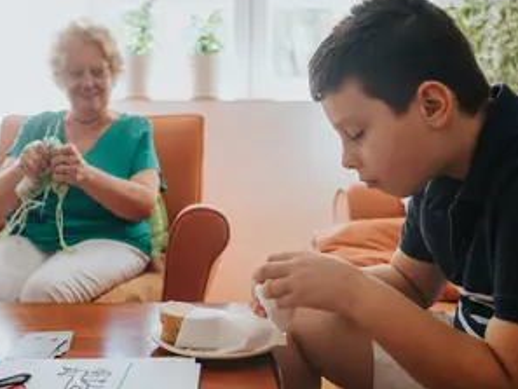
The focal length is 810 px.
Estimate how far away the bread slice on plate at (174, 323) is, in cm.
112.9
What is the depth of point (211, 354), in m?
1.070
